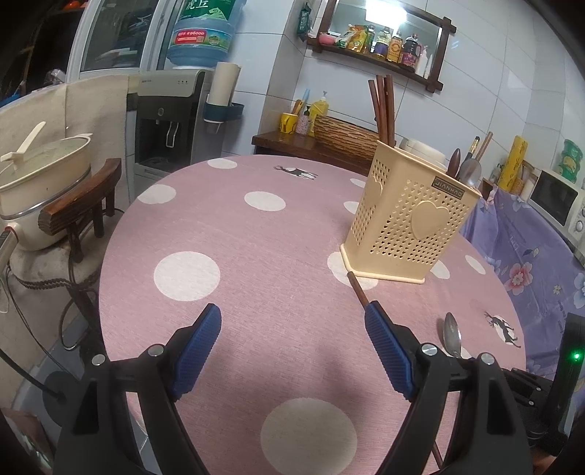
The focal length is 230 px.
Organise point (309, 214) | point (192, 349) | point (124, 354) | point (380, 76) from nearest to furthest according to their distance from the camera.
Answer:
point (192, 349)
point (124, 354)
point (380, 76)
point (309, 214)

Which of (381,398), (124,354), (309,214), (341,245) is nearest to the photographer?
(124,354)

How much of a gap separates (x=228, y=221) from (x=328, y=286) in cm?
15.9

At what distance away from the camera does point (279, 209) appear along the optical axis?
0.36 meters

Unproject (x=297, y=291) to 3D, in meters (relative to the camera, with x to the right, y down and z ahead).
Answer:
(0.004, 0.048, 0.227)

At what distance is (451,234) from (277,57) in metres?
0.94

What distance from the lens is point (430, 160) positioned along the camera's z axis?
67.7 centimetres

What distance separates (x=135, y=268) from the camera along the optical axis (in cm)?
19.0

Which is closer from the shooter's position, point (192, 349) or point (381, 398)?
point (192, 349)

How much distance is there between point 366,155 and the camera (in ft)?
2.68

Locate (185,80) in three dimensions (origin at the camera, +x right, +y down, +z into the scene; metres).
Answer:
(-0.366, -0.556, 0.541)

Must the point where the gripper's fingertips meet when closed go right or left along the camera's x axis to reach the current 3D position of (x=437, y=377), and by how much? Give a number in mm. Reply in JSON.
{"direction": "right", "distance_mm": 45}

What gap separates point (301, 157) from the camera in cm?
83.3

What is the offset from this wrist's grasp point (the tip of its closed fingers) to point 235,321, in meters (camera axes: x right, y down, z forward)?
(-0.050, 0.031, 0.050)

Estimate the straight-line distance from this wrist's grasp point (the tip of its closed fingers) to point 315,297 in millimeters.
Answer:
100

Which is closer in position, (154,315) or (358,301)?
(154,315)

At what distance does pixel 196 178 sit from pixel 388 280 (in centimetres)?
37.4

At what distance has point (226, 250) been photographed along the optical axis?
25.0cm

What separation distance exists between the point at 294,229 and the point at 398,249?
0.15 metres

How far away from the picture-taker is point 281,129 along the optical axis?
1.05 meters

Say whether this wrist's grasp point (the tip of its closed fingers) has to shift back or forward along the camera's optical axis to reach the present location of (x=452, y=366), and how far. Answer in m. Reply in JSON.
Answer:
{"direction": "back", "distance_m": 0.074}

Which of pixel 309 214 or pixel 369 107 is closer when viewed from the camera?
pixel 309 214

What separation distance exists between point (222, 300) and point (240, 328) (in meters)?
0.03

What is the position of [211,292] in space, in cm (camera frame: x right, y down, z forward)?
(-7.6, 4.5, 19.8)

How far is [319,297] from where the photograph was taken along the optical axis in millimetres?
227

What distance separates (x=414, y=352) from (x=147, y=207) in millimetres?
346

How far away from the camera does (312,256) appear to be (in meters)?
0.28
